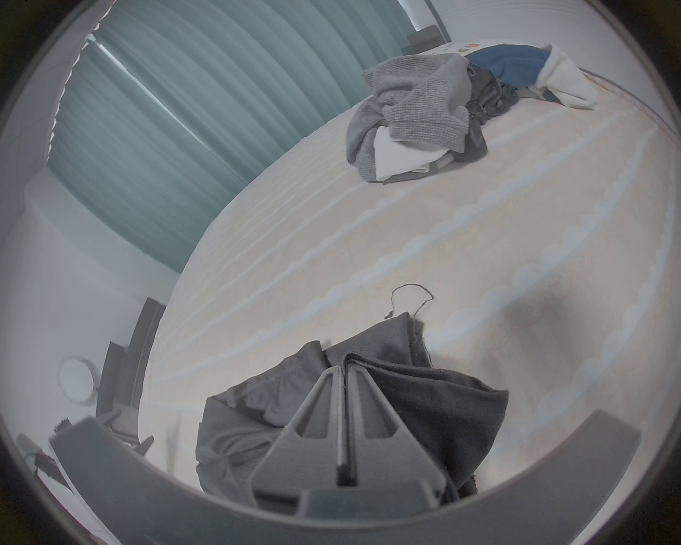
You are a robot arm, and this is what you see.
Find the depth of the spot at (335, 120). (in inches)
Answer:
approximately 30.2 inches
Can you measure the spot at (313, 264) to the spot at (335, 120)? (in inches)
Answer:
approximately 36.8 inches
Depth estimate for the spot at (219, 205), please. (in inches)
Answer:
approximately 55.7 inches
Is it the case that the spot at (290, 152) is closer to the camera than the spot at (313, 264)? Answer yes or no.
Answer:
no
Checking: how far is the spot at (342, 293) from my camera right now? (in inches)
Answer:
approximately 6.8 inches
